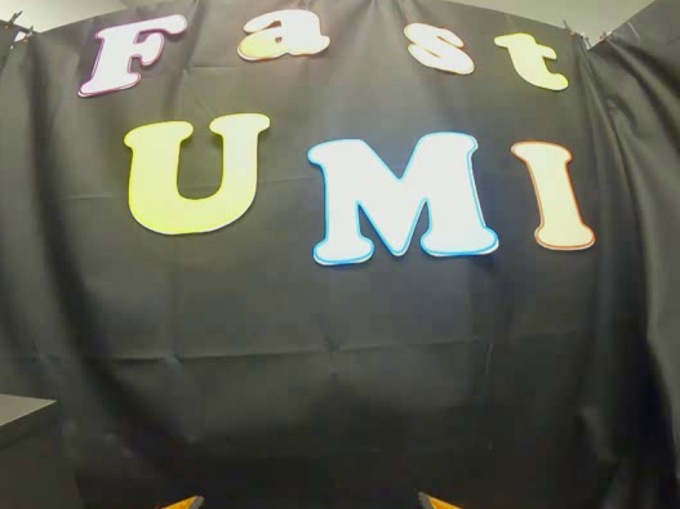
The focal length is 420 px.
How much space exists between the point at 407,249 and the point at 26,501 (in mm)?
748

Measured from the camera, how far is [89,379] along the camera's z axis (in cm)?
73.7

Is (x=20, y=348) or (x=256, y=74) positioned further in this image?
(x=256, y=74)

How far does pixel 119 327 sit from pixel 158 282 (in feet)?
0.44

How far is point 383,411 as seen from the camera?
733 millimetres

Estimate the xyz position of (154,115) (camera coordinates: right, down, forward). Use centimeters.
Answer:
(-43.0, -40.8, 90.4)

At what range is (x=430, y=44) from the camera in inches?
39.34

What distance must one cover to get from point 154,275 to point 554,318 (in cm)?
83.2

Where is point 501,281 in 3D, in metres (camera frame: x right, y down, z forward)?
(0.324, 0.051, 0.809)

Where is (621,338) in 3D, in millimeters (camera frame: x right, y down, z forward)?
(632, 175, 779)

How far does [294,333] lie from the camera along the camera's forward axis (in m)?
0.77

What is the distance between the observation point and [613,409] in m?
0.75

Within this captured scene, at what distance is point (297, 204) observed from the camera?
84.5 centimetres

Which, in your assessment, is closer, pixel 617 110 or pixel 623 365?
pixel 623 365

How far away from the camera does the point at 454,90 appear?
948 mm

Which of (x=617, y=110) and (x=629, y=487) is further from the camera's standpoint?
(x=617, y=110)

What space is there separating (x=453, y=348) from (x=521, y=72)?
89.3 cm

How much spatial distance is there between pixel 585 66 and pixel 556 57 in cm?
9.7

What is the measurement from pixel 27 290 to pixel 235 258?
0.48 meters

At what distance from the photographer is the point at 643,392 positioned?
0.69 m

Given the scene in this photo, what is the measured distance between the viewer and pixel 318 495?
705 mm
